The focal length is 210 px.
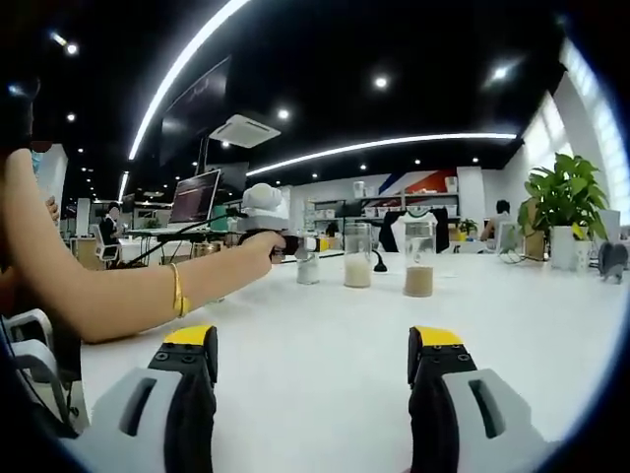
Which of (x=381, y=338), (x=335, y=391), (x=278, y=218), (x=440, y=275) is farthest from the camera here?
(x=440, y=275)

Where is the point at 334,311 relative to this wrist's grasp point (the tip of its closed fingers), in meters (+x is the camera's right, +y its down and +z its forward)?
(0.018, 0.045, 0.139)

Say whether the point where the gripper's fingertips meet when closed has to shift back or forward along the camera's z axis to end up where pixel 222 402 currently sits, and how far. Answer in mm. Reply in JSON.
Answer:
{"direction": "back", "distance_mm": 38}

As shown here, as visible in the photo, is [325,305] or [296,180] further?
[296,180]

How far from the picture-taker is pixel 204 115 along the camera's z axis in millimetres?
647

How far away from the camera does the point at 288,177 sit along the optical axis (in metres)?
5.713

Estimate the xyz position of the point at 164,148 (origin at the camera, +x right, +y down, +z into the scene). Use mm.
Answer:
(-775, -466, 819)

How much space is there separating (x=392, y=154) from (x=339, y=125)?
6.029 ft

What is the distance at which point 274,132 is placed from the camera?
3072mm

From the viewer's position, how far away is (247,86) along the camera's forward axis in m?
2.222

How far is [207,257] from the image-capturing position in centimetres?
22.4

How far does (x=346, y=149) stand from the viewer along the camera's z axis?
3.907 m

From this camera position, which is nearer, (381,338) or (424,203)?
(381,338)

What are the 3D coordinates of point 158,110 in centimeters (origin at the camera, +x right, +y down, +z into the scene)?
(-244.4, -200.9, 217.3)

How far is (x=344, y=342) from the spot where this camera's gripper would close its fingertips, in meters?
0.074

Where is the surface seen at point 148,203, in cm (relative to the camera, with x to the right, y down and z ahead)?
(-507.3, -103.1, 490.6)

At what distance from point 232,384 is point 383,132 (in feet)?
14.352

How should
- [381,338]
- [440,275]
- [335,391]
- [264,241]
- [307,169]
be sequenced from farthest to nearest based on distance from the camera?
[307,169] → [440,275] → [264,241] → [381,338] → [335,391]

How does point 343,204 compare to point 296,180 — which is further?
point 296,180

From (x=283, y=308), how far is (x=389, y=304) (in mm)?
156

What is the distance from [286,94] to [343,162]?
2981mm

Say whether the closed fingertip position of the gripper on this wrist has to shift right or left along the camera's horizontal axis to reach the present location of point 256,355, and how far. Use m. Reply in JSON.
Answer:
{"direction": "left", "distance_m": 0.060}

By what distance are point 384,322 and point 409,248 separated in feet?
0.490

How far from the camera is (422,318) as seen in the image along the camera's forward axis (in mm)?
216

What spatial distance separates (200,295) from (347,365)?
6.60 inches

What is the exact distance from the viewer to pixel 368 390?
107 millimetres

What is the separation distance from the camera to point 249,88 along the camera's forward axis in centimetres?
227.3
